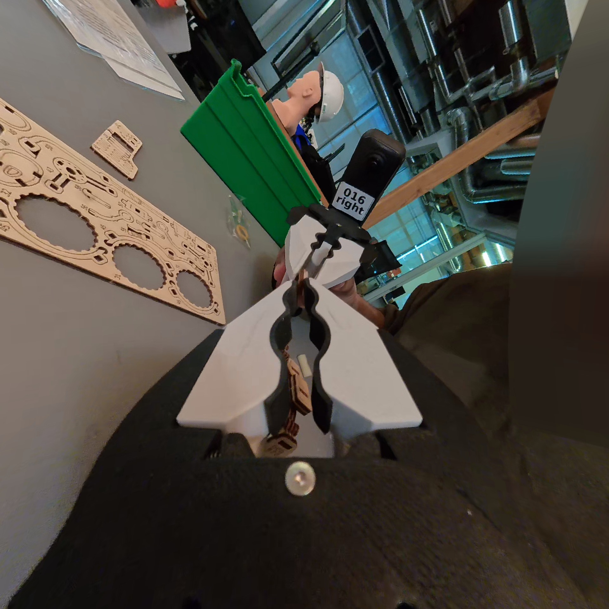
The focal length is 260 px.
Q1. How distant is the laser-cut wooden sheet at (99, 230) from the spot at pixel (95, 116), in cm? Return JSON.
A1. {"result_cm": 12.6}

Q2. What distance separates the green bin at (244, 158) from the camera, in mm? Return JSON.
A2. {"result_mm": 356}

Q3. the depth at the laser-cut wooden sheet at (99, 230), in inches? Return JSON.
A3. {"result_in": 5.8}

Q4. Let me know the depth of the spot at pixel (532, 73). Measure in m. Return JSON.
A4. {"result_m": 2.140}

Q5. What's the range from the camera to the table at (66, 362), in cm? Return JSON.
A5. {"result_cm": 10.4}

